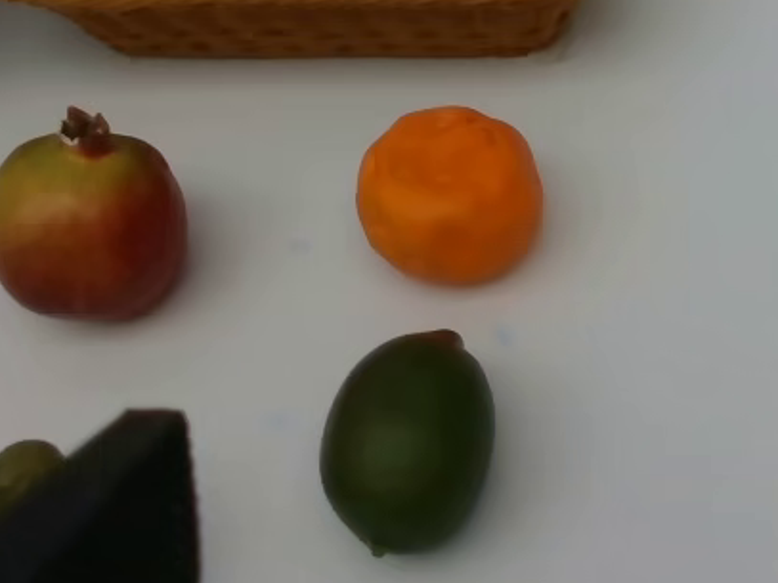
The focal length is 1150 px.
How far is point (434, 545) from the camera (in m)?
0.394
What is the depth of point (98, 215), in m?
0.426
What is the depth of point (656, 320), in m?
0.446
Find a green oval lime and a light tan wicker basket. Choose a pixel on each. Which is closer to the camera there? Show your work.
Green oval lime: at (410, 442), depth ≈ 36.2 cm
Light tan wicker basket: at (318, 20), depth ≈ 53.0 cm
Depths: 36.2 < 53.0
Closer to the camera: green oval lime
